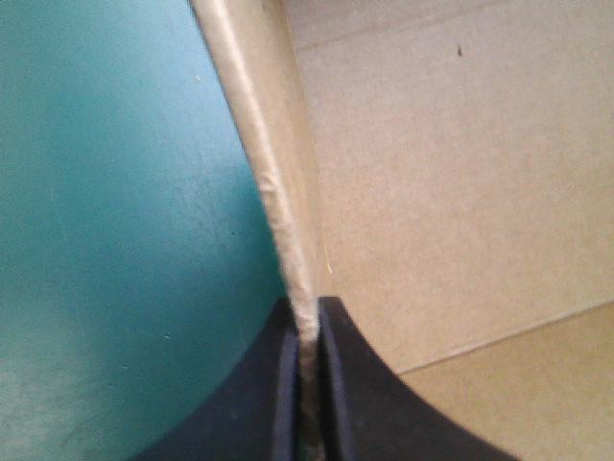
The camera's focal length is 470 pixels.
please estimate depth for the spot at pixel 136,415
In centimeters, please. around 29.1 cm
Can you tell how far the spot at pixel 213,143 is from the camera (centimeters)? around 32.2 cm
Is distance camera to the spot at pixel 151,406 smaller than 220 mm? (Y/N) N
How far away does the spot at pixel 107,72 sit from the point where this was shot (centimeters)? around 32.1 cm
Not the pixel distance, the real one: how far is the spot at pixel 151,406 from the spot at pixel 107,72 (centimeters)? around 21.8 cm
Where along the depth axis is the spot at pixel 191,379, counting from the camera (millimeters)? around 298 mm
